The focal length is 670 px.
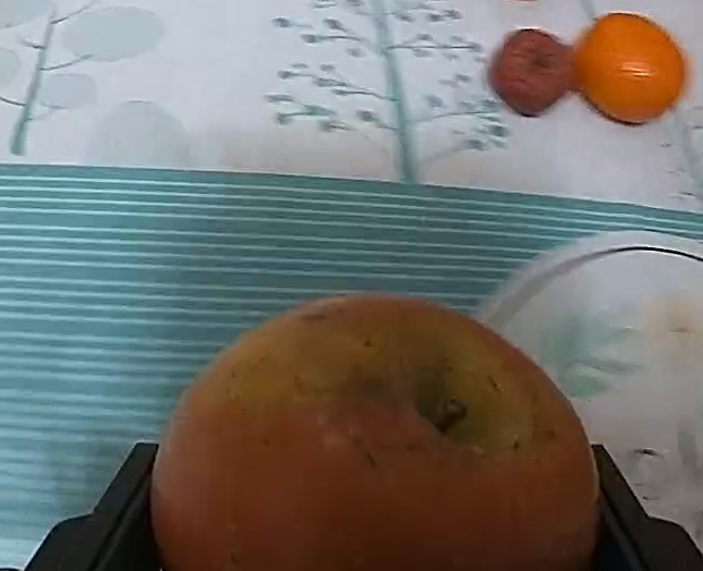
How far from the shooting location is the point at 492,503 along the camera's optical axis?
7.6 cm

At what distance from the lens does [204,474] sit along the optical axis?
80 millimetres

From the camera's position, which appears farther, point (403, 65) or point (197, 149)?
point (403, 65)

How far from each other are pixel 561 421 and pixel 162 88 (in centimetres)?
17.4

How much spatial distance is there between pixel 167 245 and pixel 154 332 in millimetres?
27

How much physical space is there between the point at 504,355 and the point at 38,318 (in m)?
0.136

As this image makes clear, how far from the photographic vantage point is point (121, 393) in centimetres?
17.2

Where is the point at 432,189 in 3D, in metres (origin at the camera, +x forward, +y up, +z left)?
(0.217, 0.031, -0.026)

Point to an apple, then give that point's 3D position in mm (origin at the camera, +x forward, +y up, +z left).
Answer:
(376,495), at (73, -24, -3)

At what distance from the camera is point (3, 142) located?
0.629ft

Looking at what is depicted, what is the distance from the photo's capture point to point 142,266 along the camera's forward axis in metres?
0.187

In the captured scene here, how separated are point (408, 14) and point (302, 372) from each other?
0.666 feet

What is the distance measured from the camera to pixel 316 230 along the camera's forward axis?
202mm

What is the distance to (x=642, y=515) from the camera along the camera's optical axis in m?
0.087

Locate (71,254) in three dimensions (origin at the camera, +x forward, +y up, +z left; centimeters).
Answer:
(18.3, 0.9, 8.2)

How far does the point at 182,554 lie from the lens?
0.266ft

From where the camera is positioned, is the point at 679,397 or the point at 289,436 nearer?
the point at 289,436

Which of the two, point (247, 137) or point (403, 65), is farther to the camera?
point (403, 65)
